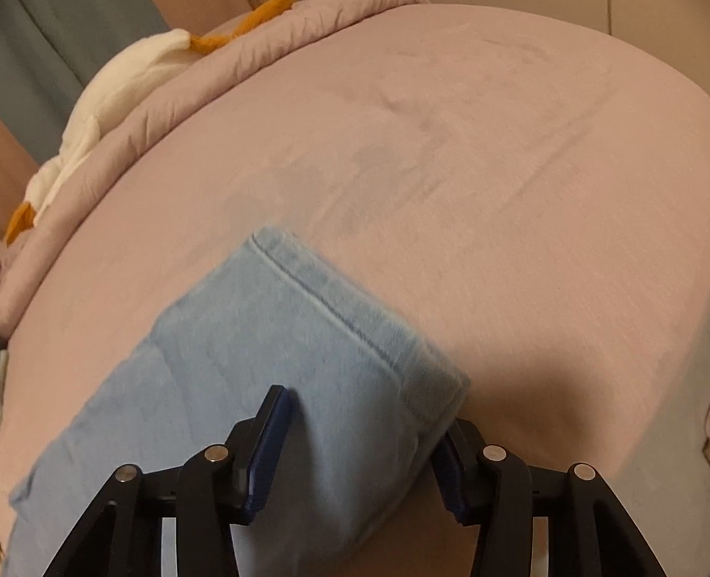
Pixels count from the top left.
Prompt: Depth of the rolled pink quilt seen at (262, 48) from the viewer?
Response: 45.6 centimeters

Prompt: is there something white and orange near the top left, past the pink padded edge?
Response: yes, there's a white and orange thing over there.

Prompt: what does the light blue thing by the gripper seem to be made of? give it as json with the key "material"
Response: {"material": "fabric"}

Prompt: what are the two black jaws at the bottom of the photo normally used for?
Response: they're used for gripping and picking things up.

